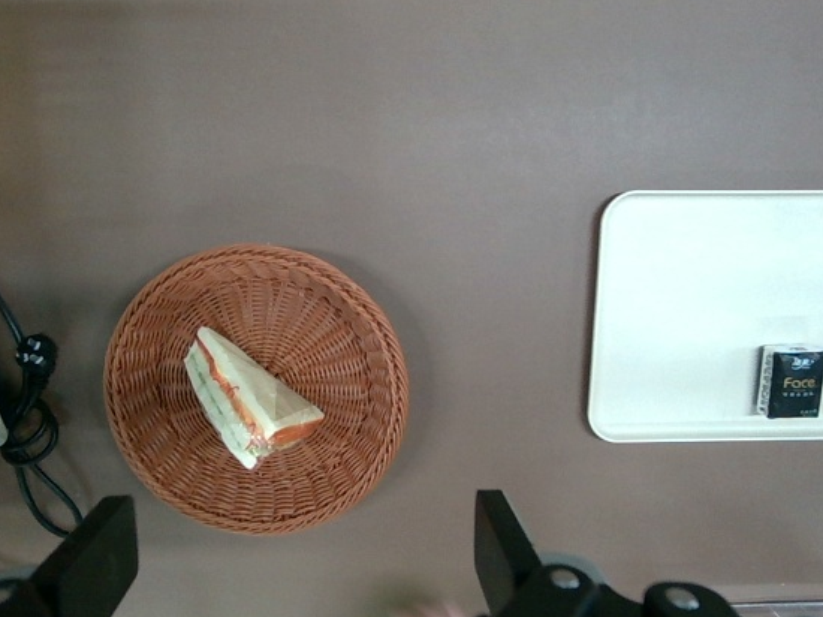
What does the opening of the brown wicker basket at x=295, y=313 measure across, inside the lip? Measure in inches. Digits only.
10.8
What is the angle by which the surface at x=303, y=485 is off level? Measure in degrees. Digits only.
42
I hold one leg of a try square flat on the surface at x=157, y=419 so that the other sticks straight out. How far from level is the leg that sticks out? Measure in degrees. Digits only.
37
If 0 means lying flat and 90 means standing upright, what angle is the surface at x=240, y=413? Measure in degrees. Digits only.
44
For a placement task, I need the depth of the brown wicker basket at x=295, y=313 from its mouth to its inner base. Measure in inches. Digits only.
1.9
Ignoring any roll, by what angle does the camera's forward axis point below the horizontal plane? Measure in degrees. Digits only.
79
